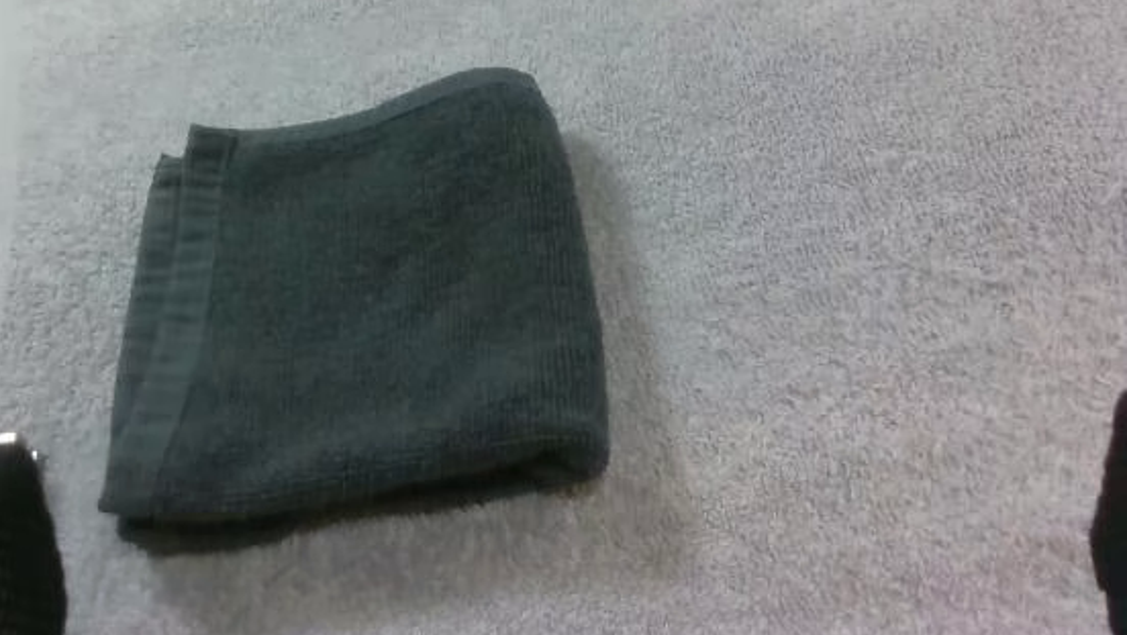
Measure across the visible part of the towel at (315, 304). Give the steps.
Actual size ≈ 14.3 cm
Opposite edges: (125, 330), (588, 269)
Size in pixels = √((588 - 125)² + (330 - 269)²) = 467 px
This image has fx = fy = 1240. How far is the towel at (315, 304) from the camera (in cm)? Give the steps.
Depth = focal length · actual size / size in pixels = 1240 · 14.3 / 467 = 38.0 cm
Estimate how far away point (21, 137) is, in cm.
48.3
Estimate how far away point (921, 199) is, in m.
0.381
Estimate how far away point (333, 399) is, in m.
0.337
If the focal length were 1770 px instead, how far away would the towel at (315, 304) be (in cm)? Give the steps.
Depth = focal length · actual size / size in pixels = 1770 · 14.3 / 467 = 54.2 cm
